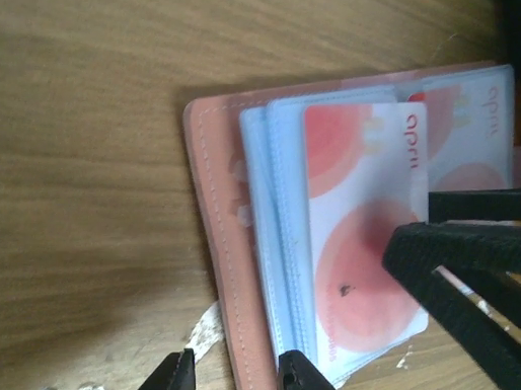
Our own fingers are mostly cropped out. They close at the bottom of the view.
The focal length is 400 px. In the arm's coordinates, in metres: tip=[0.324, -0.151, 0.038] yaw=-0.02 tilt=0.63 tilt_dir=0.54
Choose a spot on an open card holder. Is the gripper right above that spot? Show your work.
Open card holder: pixel (215, 210)
Where the gripper would land: (186, 339)
Error right in the picture ≈ 0.009 m
Error up in the picture ≈ 0.039 m
Picture right, in the arm's axes = (cos(yaw), sin(yaw)) = (cos(-0.02), sin(-0.02)) = (1.000, -0.020)
Picture up, in the arm's axes = (-sin(yaw), cos(yaw)) = (0.020, 1.000)
Move = error right × picture right + error up × picture up = 0.009 × (1.000, -0.020) + 0.039 × (0.020, 1.000) = (0.010, 0.039) m
Goal = tip + move = (0.324, -0.151) + (0.010, 0.039) = (0.334, -0.112) m
Distance to move = √(0.010² + 0.039²) = 0.040 m
Lined up (within 0.02 m)? 0.040 ≥ 0.02, so no
